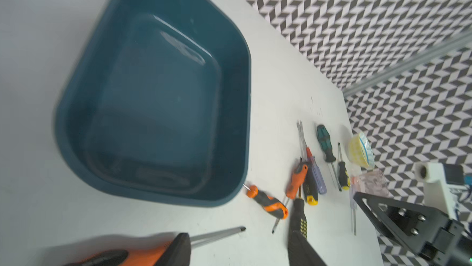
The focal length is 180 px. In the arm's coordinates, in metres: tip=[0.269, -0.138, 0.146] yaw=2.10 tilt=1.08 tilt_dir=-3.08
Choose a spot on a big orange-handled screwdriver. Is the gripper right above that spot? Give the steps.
Big orange-handled screwdriver: at (114, 263)
Going straight down, the gripper lands at: (147, 228)
Error right in the picture ≈ -0.027 m
Error up in the picture ≈ -0.025 m
Picture right, in the arm's axes = (cos(yaw), sin(yaw)) = (cos(2.10), sin(2.10)) = (-0.505, 0.863)
Picture up, in the arm's axes = (-sin(yaw), cos(yaw)) = (-0.863, -0.505)
Move = error right × picture right + error up × picture up = -0.027 × (-0.505, 0.863) + (-0.025) × (-0.863, -0.505) = (0.035, -0.011) m
New position = tip + move = (0.269, -0.138) + (0.035, -0.011) = (0.304, -0.149) m
Length of the move = √(0.035² + (-0.011)²) = 0.037 m
Lined up (within 0.02 m)? 0.037 ≥ 0.02, so no
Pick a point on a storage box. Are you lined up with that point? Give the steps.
Storage box: at (248, 102)
Going straight down, the gripper lands at: (147, 228)
Error right in the picture ≈ 0.081 m
Error up in the picture ≈ 0.141 m
Picture right, in the arm's axes = (cos(yaw), sin(yaw)) = (cos(2.10), sin(2.10)) = (-0.505, 0.863)
Picture up, in the arm's axes = (-sin(yaw), cos(yaw)) = (-0.863, -0.505)
Move = error right × picture right + error up × picture up = 0.081 × (-0.505, 0.863) + 0.141 × (-0.863, -0.505) = (-0.163, -0.001) m
New position = tip + move = (0.269, -0.138) + (-0.163, -0.001) = (0.106, -0.139) m
Length of the move = √((-0.163)² + (-0.001)²) = 0.163 m
Lined up (within 0.02 m)? 0.163 ≥ 0.02, so no
